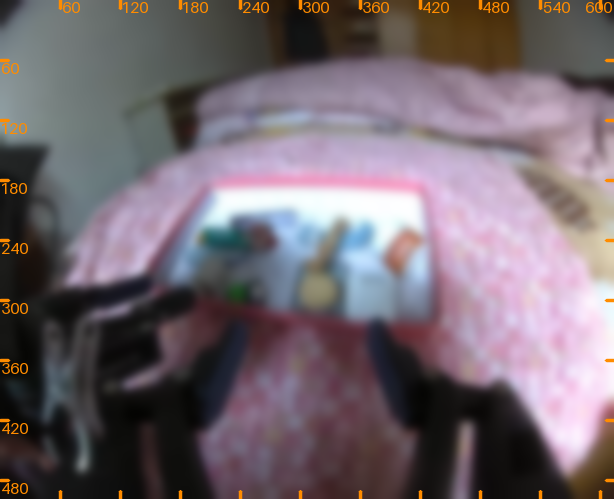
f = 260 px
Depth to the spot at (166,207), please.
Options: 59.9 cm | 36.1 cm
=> 36.1 cm
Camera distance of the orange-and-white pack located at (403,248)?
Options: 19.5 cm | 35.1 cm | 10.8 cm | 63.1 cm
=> 19.5 cm
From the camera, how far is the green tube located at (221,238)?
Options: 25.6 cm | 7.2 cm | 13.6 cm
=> 25.6 cm
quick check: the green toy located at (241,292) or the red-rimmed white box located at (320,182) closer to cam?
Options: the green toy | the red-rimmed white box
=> the green toy
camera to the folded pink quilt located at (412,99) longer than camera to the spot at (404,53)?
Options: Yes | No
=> No
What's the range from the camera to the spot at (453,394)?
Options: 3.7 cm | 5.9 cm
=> 5.9 cm
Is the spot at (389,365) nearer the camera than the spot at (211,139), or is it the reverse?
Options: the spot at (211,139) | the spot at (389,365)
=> the spot at (389,365)
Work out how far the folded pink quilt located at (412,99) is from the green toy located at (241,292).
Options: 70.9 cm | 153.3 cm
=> 70.9 cm
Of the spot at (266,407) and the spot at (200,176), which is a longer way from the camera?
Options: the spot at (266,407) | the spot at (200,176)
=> the spot at (200,176)
